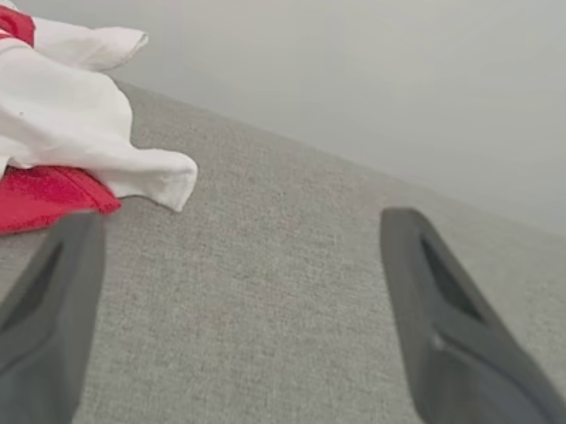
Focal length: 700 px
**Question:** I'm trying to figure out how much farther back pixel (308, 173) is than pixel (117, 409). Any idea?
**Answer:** 16.0cm.

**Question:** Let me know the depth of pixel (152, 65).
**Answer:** 58.1cm.

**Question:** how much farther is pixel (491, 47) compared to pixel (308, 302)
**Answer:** 27.7cm.

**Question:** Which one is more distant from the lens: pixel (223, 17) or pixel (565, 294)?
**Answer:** Pixel (223, 17).

